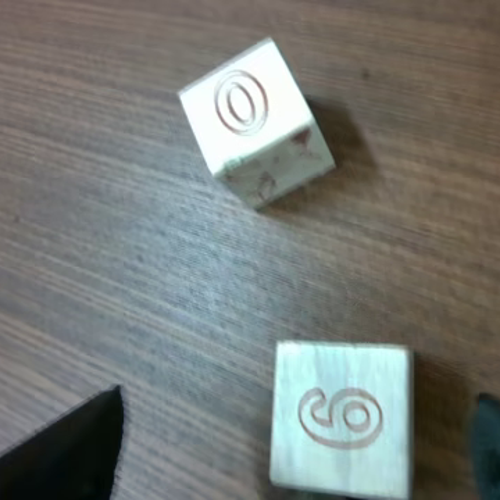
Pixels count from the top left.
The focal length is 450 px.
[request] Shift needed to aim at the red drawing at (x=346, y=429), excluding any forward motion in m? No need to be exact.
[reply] right by 0.01 m / down by 0.00 m
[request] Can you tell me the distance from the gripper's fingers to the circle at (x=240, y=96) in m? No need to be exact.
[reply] 0.08 m
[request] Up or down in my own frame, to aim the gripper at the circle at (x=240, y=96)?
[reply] up
